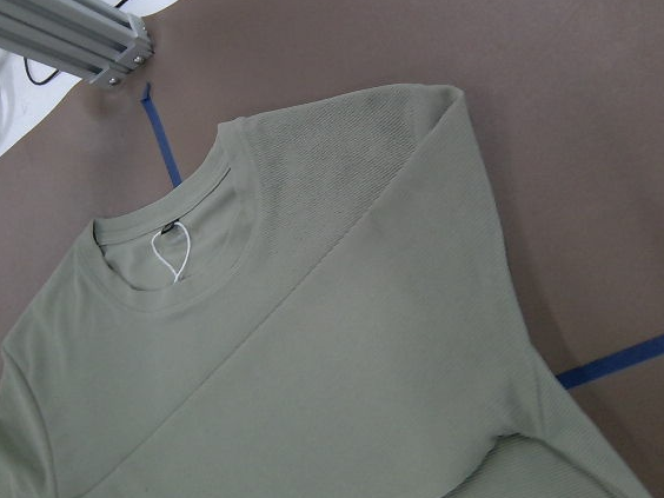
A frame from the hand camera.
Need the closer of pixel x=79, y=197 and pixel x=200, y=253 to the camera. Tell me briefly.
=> I'd say pixel x=200, y=253.
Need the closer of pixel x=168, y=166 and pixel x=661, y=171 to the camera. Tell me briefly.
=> I'd say pixel x=661, y=171.
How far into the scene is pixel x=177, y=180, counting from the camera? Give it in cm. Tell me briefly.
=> That's 46.6 centimetres.
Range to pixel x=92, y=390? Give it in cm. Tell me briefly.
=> I'd estimate 50.0 centimetres.
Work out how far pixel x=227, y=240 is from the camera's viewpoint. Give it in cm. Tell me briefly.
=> 43.8 centimetres, roughly.
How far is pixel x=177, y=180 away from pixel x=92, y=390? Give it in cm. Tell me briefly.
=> 20.8 centimetres
